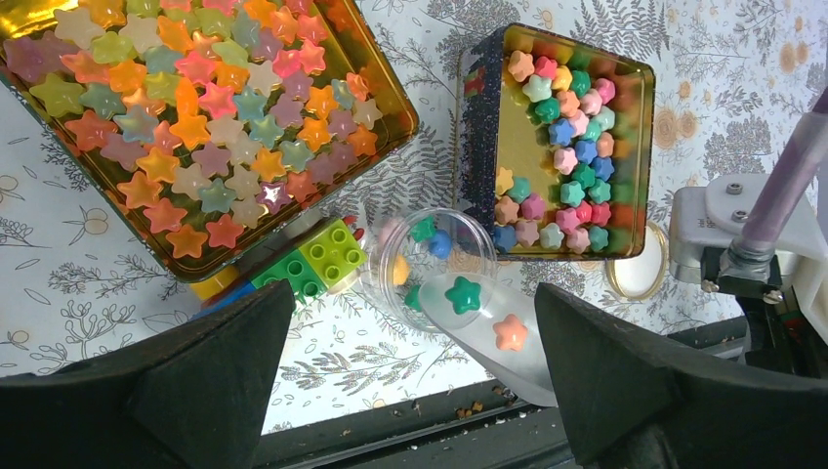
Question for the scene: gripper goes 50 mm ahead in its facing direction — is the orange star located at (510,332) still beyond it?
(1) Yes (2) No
(2) No
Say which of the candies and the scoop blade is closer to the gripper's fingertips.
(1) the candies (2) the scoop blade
(2) the scoop blade
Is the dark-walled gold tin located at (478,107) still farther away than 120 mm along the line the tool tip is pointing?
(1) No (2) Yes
(2) Yes
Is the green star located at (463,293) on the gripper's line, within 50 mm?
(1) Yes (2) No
(2) No
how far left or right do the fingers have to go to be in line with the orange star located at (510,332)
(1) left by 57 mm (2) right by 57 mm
(2) right by 57 mm
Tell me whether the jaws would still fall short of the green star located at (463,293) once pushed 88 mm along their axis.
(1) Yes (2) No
(2) No
